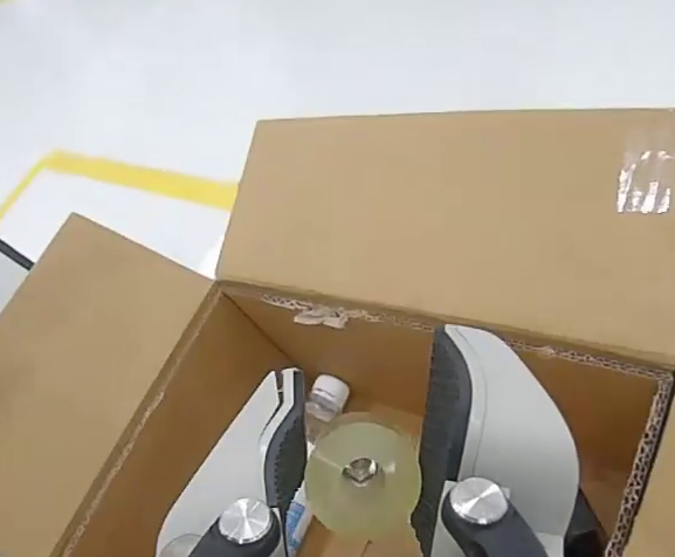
<question>Give me the range from the camera to point [136, 222]. Use centimeters.</question>
<answer>Depth: 189.4 centimetres.</answer>
<question>Report the depth value at point [87, 274]. Use centimeters.</question>
<answer>41.6 centimetres or so.</answer>
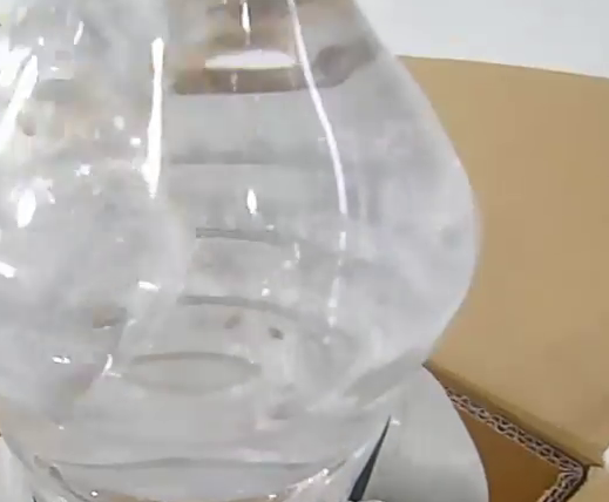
<question>Give me the range from the camera to point [231, 208]. Use centimeters.</question>
<answer>Depth: 6.3 centimetres.</answer>
<question>Report the depth value at point [509, 163]. Use centimeters.</question>
<answer>24.5 centimetres or so.</answer>
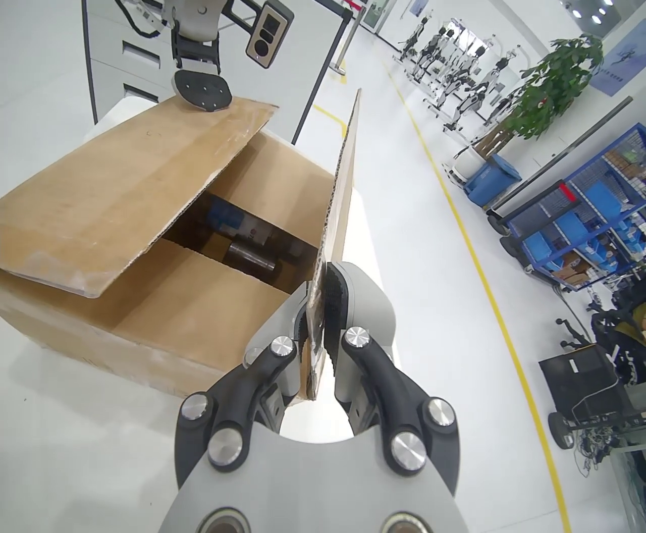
<question>Give me the range from the camera to point [484, 360]. Use centimeters.</question>
<answer>Depth: 155.5 centimetres.</answer>
<question>Report the depth value at point [254, 392]. Use centimeters.</question>
<answer>7.5 centimetres or so.</answer>
